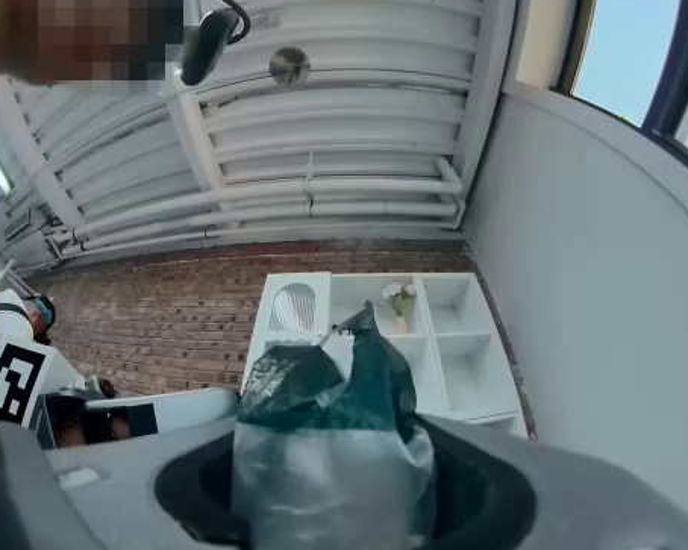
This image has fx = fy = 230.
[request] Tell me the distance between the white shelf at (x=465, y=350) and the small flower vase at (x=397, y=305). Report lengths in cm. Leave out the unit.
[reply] 40
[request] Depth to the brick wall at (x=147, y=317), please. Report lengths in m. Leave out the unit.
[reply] 1.33
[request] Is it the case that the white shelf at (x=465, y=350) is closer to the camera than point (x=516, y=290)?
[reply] Yes.
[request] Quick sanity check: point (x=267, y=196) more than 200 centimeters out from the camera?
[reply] No.
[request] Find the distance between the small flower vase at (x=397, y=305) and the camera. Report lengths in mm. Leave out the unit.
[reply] 1023
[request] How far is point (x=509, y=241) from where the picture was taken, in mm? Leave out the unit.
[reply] 1199
